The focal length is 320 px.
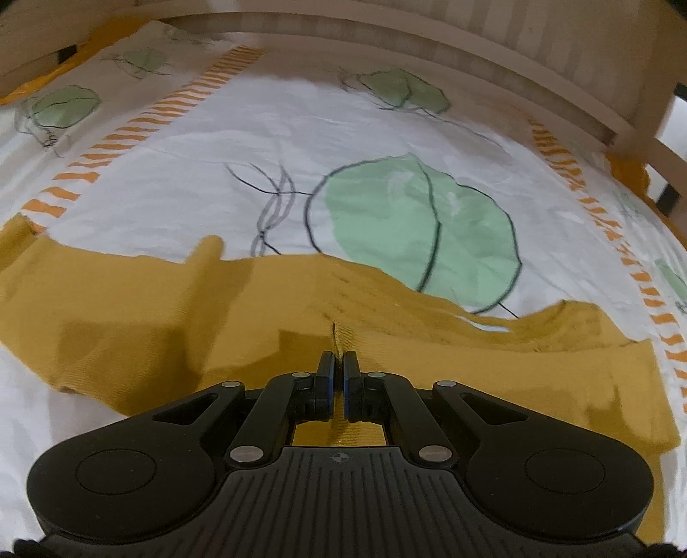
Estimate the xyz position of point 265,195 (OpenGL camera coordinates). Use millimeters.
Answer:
(-73, 92, -306)

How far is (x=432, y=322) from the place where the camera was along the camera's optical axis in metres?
0.22

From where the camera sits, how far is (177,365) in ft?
0.52

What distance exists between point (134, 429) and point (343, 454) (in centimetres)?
5.1

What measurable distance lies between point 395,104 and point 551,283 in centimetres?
47.7

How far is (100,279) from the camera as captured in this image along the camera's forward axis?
0.19 m

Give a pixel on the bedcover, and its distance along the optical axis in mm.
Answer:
[215,180], 303 mm

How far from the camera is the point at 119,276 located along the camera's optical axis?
0.19 m

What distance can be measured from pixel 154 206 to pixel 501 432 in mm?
312

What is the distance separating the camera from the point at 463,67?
0.74 metres

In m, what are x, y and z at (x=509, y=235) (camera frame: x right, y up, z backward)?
(0.187, 0.057, -0.312)

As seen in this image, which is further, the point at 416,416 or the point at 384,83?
the point at 384,83

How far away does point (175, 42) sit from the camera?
56.7 cm

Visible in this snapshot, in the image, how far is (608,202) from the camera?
0.50 metres

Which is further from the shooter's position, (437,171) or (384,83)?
(384,83)

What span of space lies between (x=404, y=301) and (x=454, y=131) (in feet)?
1.47

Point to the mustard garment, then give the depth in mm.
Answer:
(172, 326), 163 mm

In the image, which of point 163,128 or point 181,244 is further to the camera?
point 163,128

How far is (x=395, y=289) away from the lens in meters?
0.24
